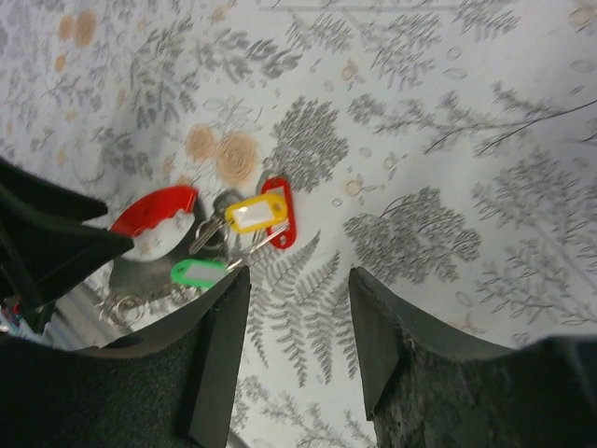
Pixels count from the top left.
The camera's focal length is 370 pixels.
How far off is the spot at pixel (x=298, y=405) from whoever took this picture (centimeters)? About 23.9cm from the camera.
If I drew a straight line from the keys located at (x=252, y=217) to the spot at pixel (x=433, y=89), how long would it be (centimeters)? Around 13.6cm, point to point.
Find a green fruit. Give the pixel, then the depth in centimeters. No green fruit in view, so I can't say.
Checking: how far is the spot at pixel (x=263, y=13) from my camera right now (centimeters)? It's 26.2cm away.
